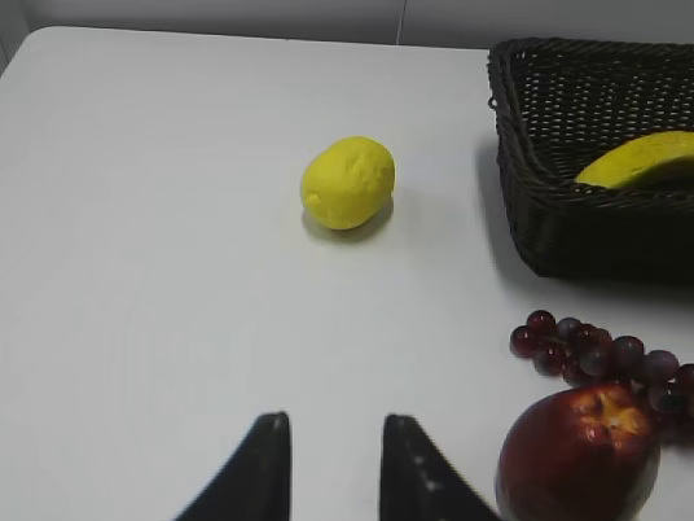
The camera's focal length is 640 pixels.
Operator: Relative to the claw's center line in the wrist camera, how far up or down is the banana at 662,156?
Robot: Up by 0.002 meters
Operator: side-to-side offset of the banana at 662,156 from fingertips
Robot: Right by 0.233 meters
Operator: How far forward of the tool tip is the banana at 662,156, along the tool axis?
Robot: About 0.356 meters
